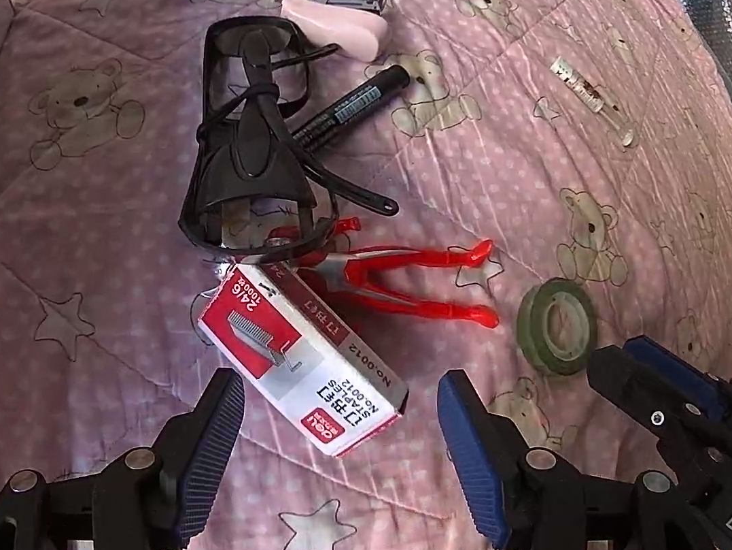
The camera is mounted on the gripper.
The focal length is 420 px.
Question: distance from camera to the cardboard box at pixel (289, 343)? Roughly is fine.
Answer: Around 0.13 m.

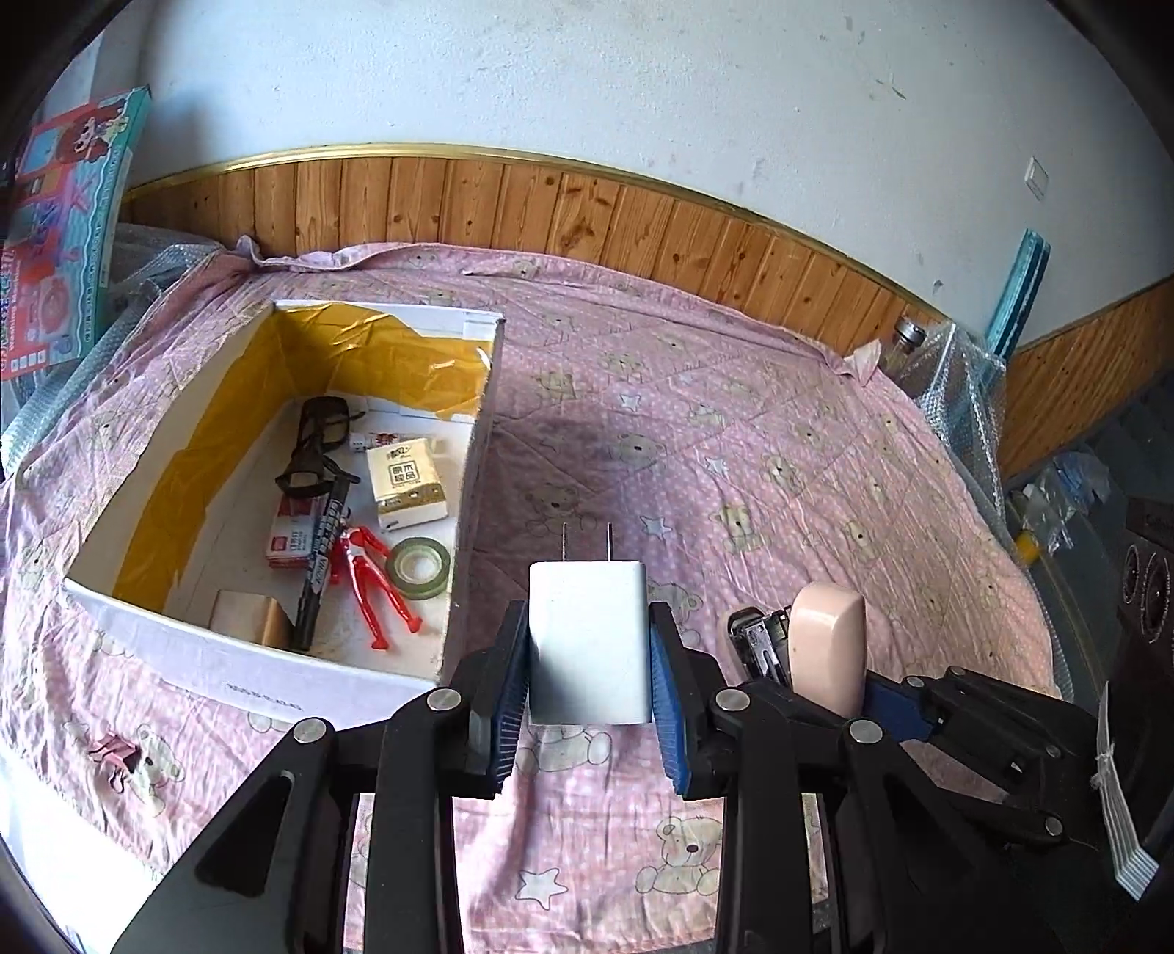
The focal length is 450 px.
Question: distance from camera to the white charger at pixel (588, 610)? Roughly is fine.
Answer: Around 0.11 m.

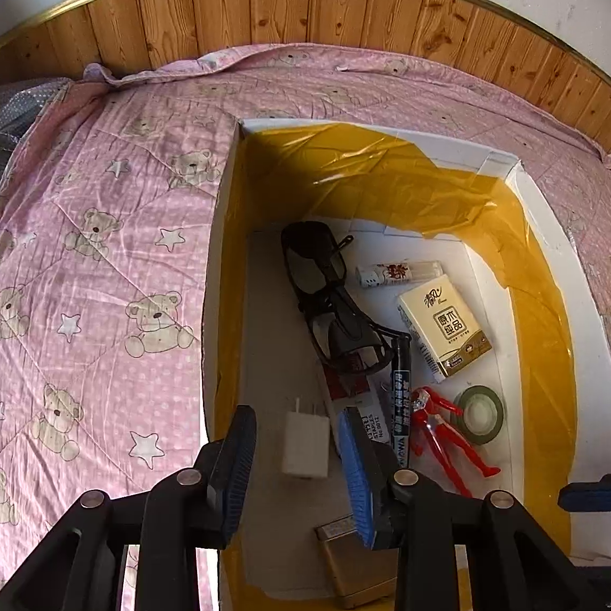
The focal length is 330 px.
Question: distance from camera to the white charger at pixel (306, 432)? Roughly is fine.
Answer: Around 0.21 m.

